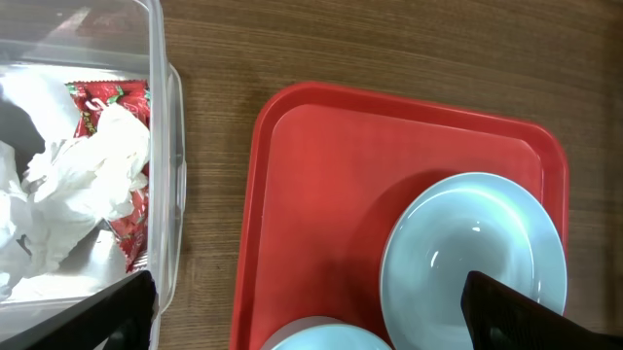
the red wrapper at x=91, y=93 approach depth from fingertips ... 14.0 centimeters.
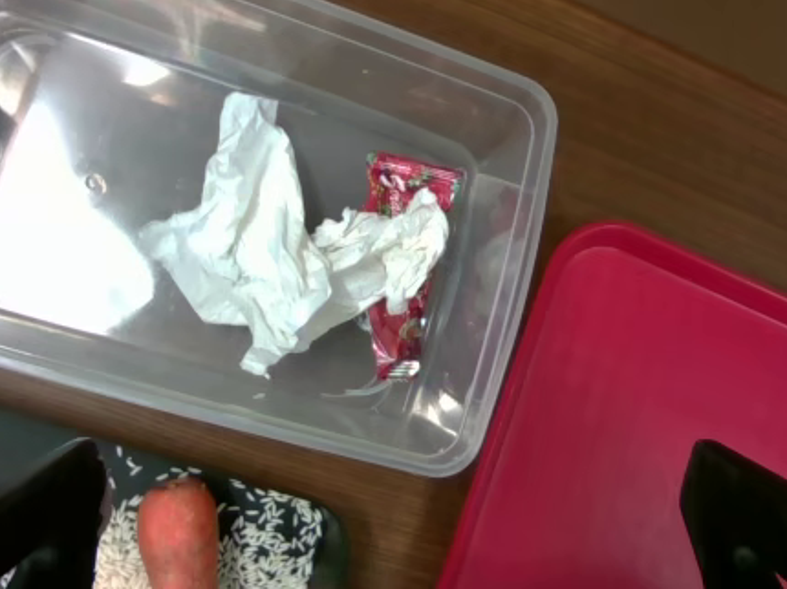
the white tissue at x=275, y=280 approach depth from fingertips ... 19.7 centimeters.
